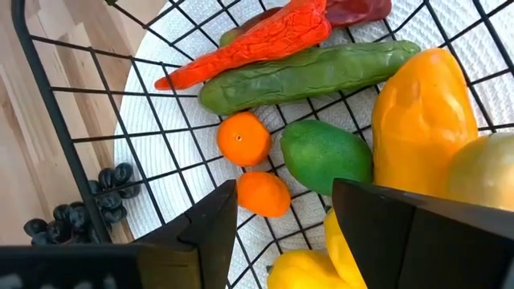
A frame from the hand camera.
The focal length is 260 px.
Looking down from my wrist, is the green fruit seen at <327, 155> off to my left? no
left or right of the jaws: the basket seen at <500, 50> right
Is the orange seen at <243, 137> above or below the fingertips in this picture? above
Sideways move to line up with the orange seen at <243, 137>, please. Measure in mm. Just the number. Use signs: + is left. 24
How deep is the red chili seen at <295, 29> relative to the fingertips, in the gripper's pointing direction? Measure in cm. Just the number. 7.4
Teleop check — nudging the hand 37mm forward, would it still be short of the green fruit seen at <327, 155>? yes
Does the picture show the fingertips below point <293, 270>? no
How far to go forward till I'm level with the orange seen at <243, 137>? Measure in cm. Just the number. 8.7
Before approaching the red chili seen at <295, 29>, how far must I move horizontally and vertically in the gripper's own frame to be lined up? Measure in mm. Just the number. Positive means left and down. -9, -66
